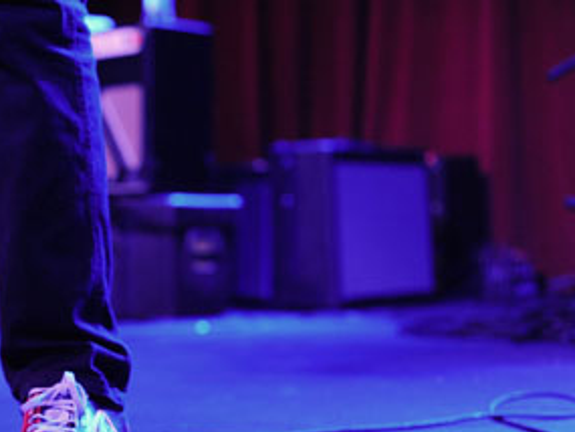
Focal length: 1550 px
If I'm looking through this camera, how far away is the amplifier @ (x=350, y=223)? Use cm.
430.8cm
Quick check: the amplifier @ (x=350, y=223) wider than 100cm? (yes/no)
No
